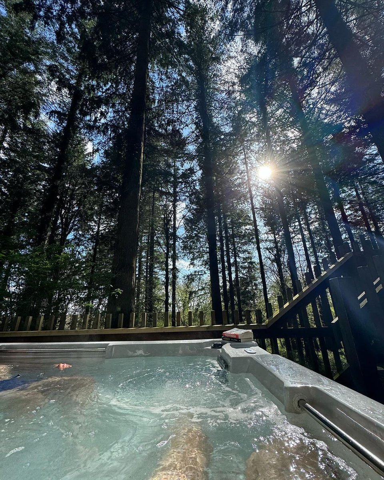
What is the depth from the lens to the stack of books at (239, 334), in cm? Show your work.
Opposite edges: (222, 333), (253, 336)
Real size across the view ≈ 33.3 cm
Size in the image = √((253 − 222)² + (336 − 333)²) = 31 px
Focal length ≈ 210 px
Depth = focal length × real size / size in the image = 210 × 33.3 / 31 = 225.6 cm
